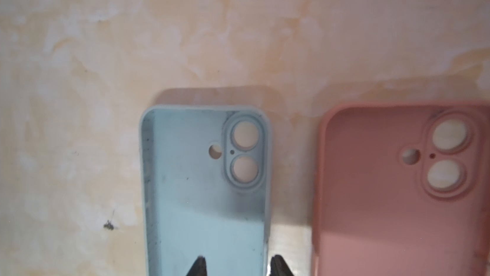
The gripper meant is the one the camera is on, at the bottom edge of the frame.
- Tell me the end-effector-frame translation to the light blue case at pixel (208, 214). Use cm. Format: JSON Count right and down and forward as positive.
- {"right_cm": -1.9, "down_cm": -0.7, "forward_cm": 2.7}
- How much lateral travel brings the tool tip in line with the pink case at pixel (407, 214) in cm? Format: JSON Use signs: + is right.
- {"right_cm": 8.2}
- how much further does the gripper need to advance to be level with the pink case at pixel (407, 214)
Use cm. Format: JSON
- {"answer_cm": 1.2}
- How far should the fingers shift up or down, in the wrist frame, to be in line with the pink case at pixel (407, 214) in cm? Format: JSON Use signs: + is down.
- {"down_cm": -2.1}
